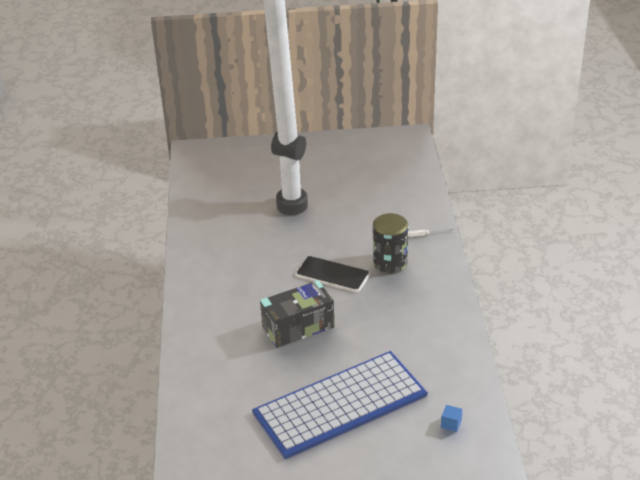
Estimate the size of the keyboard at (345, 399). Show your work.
Physical size ~ 29.8 cm
Opposite edges: (267, 434), (408, 372)
Apparent size = sqrt((408 - 267)**2 + (434 - 372)**2) = 154 px
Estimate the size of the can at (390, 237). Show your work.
Physical size ~ 12.5 cm
Opposite edges: (390, 213), (390, 272)
Apparent size = 272 - 213 = 59 px
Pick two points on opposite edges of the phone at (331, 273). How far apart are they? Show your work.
Physical size ~ 14.5 cm
Opposite edges: (300, 265), (364, 282)
Apparent size = sqrt((364 - 300)**2 + (282 - 265)**2) = 66 px
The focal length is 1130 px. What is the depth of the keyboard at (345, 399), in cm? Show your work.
Distance from the camera = focal length * physical size / apparent size = 1130 * 29.8 / 154 = 218.7 cm
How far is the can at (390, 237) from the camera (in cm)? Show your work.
Distance from the camera = focal length * physical size / apparent size = 1130 * 12.5 / 59 = 239.4 cm
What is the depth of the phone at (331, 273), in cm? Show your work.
Distance from the camera = focal length * physical size / apparent size = 1130 * 14.5 / 66 = 248.3 cm
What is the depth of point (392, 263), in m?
2.374
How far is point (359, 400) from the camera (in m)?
2.092
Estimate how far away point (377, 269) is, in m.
2.401
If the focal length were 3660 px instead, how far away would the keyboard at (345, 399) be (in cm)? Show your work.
Distance from the camera = focal length * physical size / apparent size = 3660 * 29.8 / 154 = 708.2 cm
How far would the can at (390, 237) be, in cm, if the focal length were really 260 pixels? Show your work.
Distance from the camera = focal length * physical size / apparent size = 260 * 12.5 / 59 = 55.1 cm
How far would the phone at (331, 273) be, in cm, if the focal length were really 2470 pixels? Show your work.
Distance from the camera = focal length * physical size / apparent size = 2470 * 14.5 / 66 = 542.7 cm
